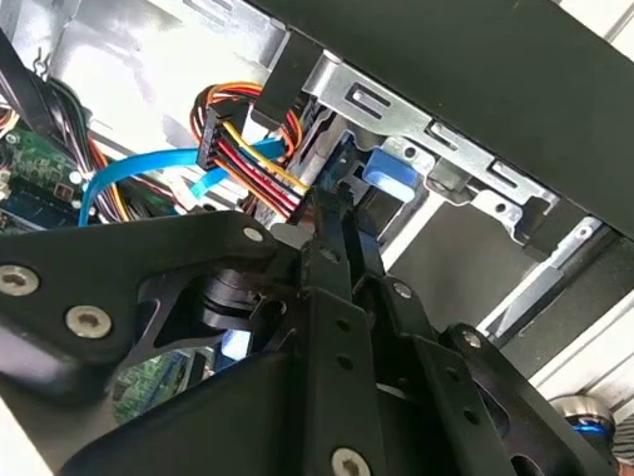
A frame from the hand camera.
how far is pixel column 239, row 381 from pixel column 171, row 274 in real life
about 2.5 centimeters
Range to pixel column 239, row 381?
about 7.7 centimeters
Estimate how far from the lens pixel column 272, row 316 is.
about 10.7 centimeters
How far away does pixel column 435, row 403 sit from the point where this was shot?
about 8.5 centimeters
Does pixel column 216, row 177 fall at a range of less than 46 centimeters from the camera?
yep
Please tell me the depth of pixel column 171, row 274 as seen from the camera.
about 8.9 centimeters
